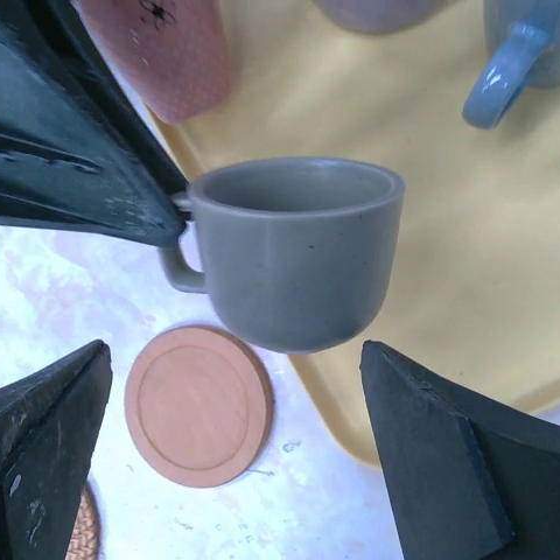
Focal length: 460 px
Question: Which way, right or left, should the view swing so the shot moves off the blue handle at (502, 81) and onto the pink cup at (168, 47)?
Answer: left

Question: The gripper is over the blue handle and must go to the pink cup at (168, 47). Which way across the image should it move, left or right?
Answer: left

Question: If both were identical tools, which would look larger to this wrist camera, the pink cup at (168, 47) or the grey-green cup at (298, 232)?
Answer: the grey-green cup

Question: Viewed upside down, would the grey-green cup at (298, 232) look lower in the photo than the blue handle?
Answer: no

